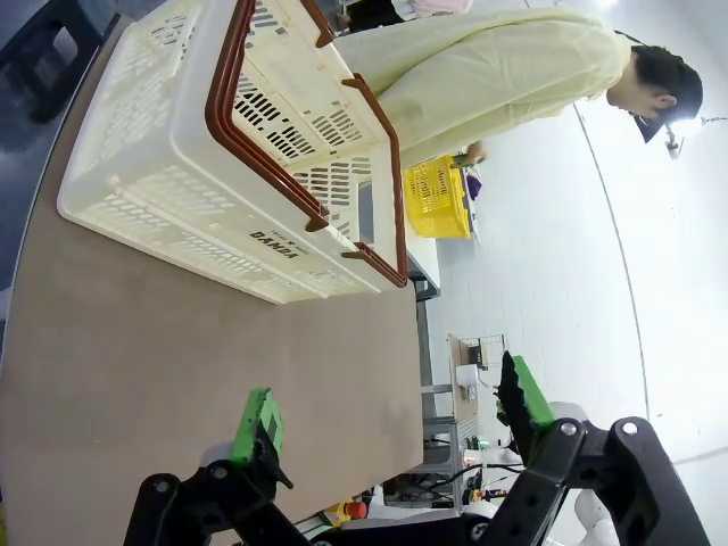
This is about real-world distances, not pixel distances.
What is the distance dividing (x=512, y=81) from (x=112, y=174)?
0.75 metres

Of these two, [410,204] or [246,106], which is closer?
[246,106]

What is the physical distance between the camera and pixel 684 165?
360.8 cm

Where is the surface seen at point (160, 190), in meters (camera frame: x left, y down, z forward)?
(0.154, -0.067, 0.279)

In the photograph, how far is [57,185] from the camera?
0.29m

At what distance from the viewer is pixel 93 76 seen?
1.080 feet

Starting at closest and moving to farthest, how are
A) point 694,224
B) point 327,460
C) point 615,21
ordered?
point 327,460 → point 694,224 → point 615,21

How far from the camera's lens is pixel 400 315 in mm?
1200

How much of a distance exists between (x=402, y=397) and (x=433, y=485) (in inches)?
77.85

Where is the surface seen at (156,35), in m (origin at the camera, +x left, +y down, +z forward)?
(0.212, -0.248, 0.330)

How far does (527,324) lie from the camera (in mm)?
4226

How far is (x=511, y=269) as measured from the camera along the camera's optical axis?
4444 mm

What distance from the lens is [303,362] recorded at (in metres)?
0.66

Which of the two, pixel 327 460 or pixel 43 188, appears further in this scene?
pixel 327 460

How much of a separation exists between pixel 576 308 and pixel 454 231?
3.14 meters

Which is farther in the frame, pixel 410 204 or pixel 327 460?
pixel 410 204

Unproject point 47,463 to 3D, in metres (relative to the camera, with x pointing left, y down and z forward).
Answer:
(0.264, 0.153, 0.244)

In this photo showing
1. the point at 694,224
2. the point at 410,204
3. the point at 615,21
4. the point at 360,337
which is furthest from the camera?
the point at 615,21

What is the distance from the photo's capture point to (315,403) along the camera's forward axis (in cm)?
68.0

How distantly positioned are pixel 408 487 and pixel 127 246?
296.9 cm

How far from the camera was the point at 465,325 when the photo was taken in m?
4.57

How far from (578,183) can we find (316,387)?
455.4 cm

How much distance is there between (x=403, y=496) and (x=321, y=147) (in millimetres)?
2846
